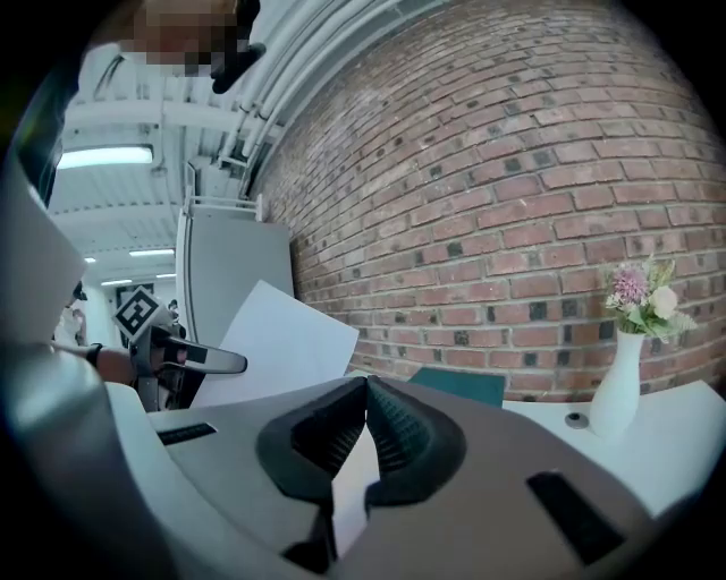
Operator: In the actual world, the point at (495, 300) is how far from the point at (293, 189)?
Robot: 49.8 in
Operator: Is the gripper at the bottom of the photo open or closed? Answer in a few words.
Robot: Closed, fingertips together
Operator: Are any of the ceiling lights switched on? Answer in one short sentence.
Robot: Yes, the ceiling lights are on.
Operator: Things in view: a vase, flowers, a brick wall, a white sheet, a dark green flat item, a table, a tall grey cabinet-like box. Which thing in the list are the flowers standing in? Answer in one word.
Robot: Vase
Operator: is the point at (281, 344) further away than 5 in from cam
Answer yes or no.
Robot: yes
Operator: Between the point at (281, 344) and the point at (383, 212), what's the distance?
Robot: 20.5 in
